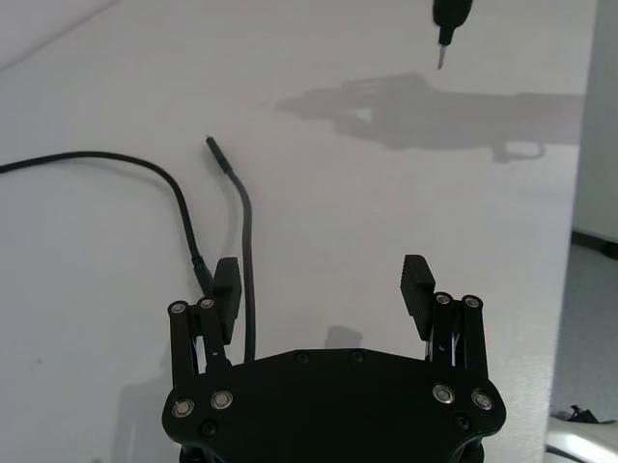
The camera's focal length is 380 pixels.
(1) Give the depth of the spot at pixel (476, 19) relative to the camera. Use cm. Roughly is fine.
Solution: 39 cm.
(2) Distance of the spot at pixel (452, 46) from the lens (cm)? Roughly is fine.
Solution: About 36 cm.
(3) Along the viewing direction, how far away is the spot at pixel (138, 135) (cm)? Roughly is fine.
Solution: Somewhere near 30 cm.
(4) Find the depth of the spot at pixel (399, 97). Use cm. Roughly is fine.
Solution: 31 cm.
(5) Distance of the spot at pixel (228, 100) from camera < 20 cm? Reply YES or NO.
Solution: NO
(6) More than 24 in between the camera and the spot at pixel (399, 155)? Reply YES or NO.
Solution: NO
